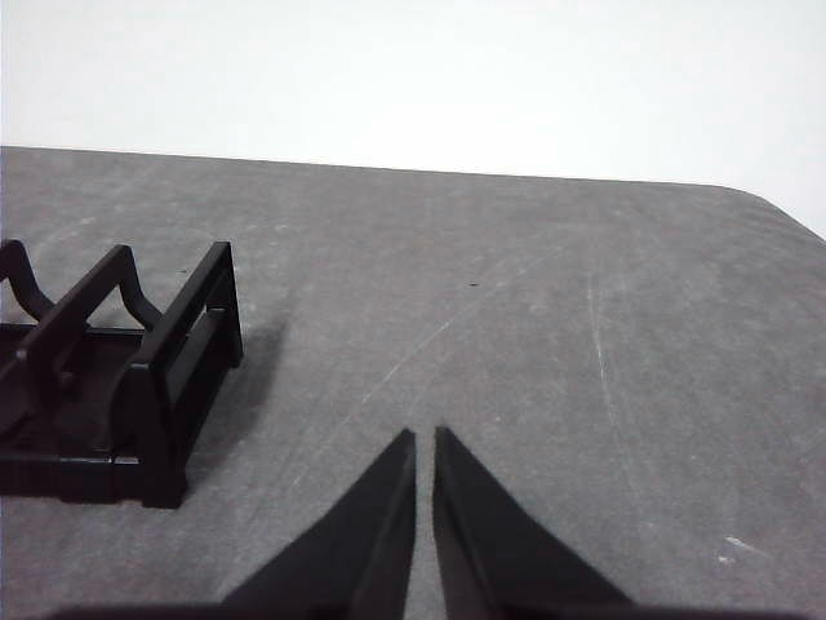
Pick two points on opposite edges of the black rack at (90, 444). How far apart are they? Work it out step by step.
Physical size ≈ 13.1 cm
Edge pixels: (120, 498), (121, 245)
Size in pixels = √((121 − 120)² + (498 − 245)²) = 253 px
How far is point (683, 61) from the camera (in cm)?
65.3
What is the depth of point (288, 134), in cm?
68.7
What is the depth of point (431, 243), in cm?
52.8
